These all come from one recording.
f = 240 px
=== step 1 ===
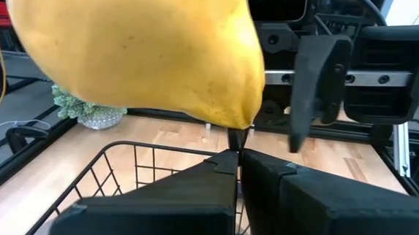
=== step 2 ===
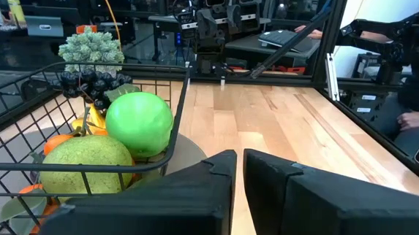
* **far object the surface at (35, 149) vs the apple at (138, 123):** surface at (35, 149)
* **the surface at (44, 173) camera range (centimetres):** 22.7
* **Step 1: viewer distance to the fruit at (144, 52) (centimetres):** 8.5
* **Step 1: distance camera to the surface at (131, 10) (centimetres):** 7.7
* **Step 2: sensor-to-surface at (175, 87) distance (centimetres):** 70.0
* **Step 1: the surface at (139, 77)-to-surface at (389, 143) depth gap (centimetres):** 50.4
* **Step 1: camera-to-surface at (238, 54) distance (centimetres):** 8.6
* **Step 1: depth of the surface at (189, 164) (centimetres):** 48.9
